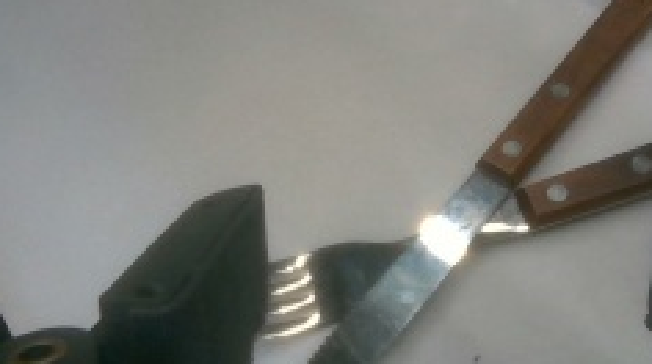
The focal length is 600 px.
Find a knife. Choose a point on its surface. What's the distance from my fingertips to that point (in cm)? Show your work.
Where the fingertips would meet: at (452, 228), depth: about 11.2 cm
Knife: at (363, 337), depth: about 16.4 cm
Forward = object depth - fingertip depth = 16.4 - 11.2 = 5.2 cm
Right of the fingertips: about -2.0 cm
Down from the fingertips: about 3.4 cm
Distance = sqrt(forward^2 + right^2 + down^2) = sqrt(5.2^2 + (-2.0)^2 + 3.4^2) = 6.5 cm
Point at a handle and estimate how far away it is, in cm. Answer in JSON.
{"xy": [631, 12], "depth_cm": 20.7}
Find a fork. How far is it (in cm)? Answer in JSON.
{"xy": [321, 279], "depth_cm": 17.9}
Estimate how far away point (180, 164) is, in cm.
20.7
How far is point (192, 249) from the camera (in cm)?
7.8
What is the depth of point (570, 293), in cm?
17.0
